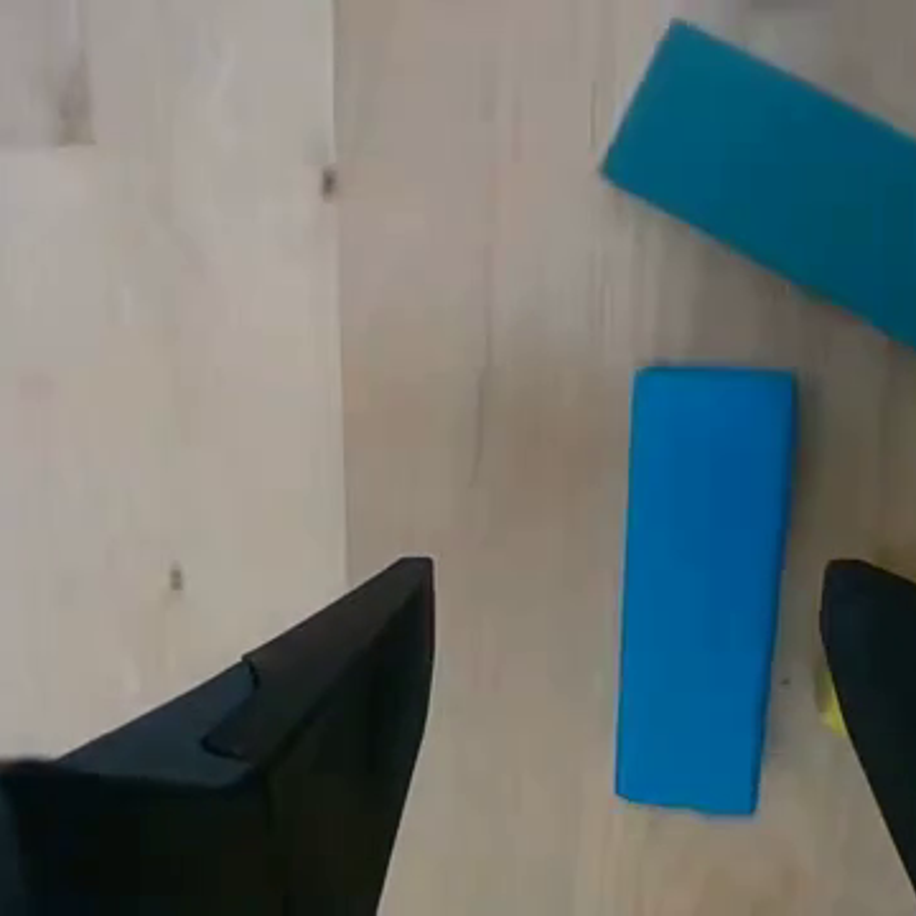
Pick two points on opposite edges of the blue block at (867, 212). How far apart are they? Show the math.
Actual size ≈ 2.4 cm
Edge pixels: (824, 295), (908, 135)
Size in the image = √((908 − 824)² + (295 − 135)²) = 181 px
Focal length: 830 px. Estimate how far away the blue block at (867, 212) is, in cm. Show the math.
Depth = focal length × actual size / size in the image = 830 × 2.4 / 181 = 11.0 cm
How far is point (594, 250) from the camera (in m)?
0.138
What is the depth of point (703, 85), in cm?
11.8
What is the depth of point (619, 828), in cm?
16.2
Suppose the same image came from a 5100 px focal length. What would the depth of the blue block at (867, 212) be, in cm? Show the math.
Depth = focal length × actual size / size in the image = 5100 × 2.4 / 181 = 67.6 cm
